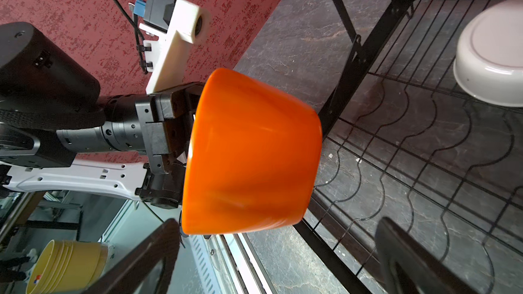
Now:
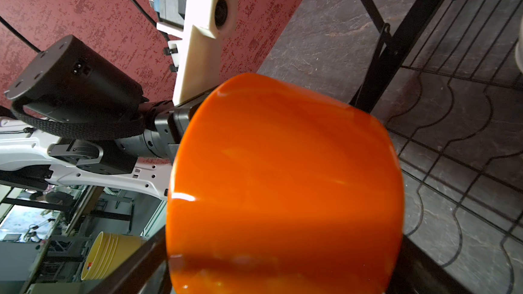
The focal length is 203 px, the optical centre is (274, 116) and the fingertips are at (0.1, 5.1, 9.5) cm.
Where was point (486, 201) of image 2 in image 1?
[430, 185]
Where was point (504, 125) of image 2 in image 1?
[444, 124]
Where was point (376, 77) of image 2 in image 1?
[348, 82]
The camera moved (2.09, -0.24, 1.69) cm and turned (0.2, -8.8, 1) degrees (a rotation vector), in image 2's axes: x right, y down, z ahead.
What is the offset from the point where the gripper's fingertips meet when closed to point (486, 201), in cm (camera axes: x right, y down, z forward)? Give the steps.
Match in image 1: (430, 185)
Lens distortion: small
With the camera's turn undone = (430, 185) rotated by (-0.2, 8.8, -1) degrees = (488, 193)
Parallax in y = 193 − 201 = -8 px, too small to triangulate
Depth ≈ 19.6 cm
Right of the camera ≈ 20.5 cm
Down from the camera ≈ 7.6 cm
From the fingertips = (right, down, depth) − fingertips = (20.5, 7.6, 19.6) − (0.1, 5.1, 9.5) = (20.4, 2.5, 10.1) cm
If I closed now, would that point be between the fingertips? no
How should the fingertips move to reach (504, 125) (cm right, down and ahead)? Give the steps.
Match in image 1: (444, 124)
Lens distortion: small
With the camera's turn undone = (444, 124) rotated by (-0.2, 8.8, -1) degrees = (506, 122)
Parallax in y = 122 − 125 = -3 px, too small to triangulate
Depth ≈ 20.5 cm
Right of the camera = (x − centre x) × depth / focal length = (504 − 274) × 20.5 / 203 = 23.2 cm
Down from the camera = (y − centre y) × depth / focal length = (125 − 116) × 20.5 / 203 = 0.9 cm
From the fingertips = (right, down, depth) − fingertips = (23.2, 0.9, 20.5) − (0.1, 5.1, 9.5) = (23.1, -4.2, 11.0) cm
If I closed now, would that point be between the fingertips? no
